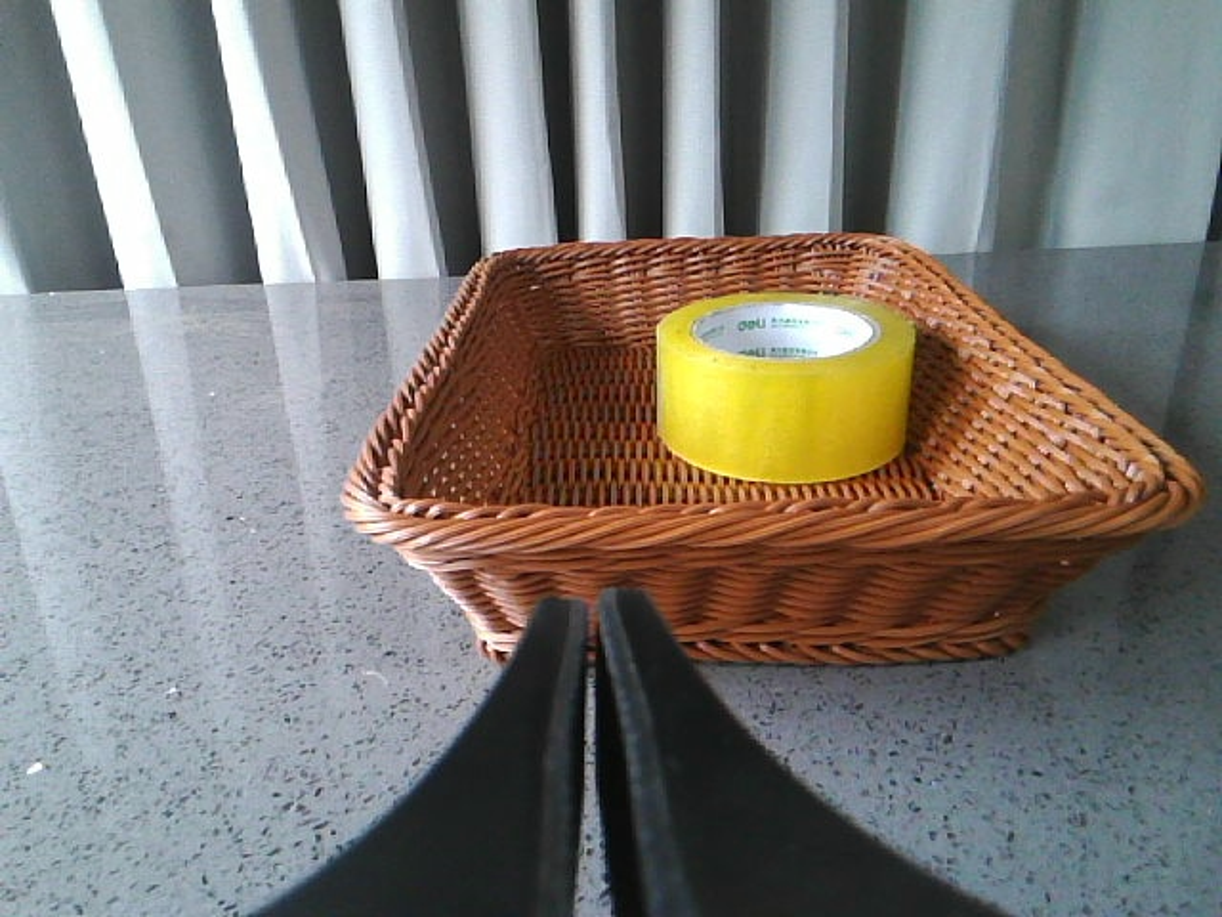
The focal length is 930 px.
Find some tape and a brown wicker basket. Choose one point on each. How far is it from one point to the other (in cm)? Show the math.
Tape: pixel (783, 386), depth ≈ 36.1 cm
Brown wicker basket: pixel (516, 472), depth ≈ 40.0 cm
Offset across the image ≈ 11.3 cm
Depth offset = 40.0 - 36.1 = 3.9 cm
Total distance = √(offset across the image² + depth offset²) = √(11.3² + 3.9²) = 12.0 cm
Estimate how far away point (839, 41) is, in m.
0.696
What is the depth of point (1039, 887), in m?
0.221
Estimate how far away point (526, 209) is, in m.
0.765
